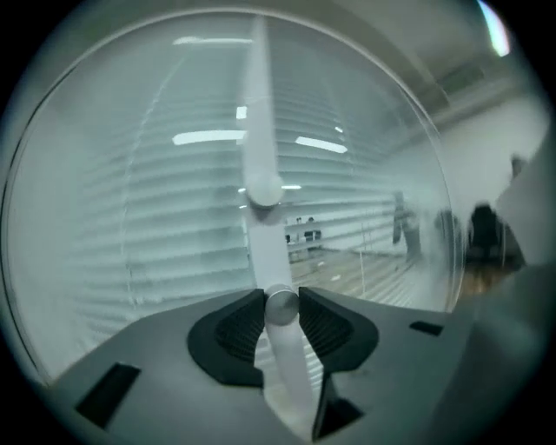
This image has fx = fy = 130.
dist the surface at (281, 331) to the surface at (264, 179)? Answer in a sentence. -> Measured in 3D, the distance from the surface at (281, 331) to the surface at (264, 179) is 14.9cm.
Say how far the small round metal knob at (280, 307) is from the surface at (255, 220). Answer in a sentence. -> The surface at (255, 220) lies at a distance from the small round metal knob at (280, 307) of about 8.0cm.
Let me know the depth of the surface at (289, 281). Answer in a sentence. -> The distance between the lens and the surface at (289, 281) is 11.4cm.
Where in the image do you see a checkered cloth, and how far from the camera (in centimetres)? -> This image doesn't seem to have a checkered cloth in it.
